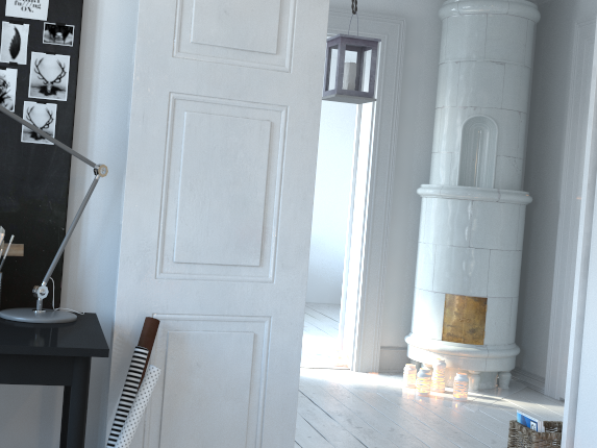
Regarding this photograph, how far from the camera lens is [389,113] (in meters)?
6.49

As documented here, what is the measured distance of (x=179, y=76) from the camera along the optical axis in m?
2.97

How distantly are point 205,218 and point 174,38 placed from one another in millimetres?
594

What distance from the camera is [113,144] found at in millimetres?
3074

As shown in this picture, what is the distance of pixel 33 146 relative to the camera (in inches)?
116

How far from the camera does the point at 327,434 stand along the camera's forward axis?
4.69 meters

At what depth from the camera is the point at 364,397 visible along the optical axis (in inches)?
223

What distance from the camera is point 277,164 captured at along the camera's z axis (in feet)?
10.3

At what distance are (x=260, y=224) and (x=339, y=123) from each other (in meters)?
7.61

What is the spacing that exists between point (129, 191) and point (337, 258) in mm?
7832

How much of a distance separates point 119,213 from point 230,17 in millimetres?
752

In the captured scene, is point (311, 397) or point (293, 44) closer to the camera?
point (293, 44)

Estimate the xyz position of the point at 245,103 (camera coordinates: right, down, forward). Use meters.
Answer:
(-0.18, -0.40, 3.07)

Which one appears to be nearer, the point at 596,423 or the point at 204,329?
the point at 204,329

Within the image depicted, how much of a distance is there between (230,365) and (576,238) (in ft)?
11.8

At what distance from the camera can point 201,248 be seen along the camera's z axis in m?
3.04

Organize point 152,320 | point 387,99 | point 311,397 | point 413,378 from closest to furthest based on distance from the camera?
1. point 152,320
2. point 311,397
3. point 413,378
4. point 387,99

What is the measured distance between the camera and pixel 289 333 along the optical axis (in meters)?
3.18

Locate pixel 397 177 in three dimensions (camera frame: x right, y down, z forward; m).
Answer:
(0.70, -0.33, 6.59)

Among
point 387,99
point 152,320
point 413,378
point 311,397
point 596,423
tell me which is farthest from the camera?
point 387,99

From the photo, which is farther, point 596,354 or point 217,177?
point 596,354

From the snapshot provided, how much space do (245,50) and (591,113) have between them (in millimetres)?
1610

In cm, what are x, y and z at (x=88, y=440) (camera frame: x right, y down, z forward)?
(-71, 73, 310)
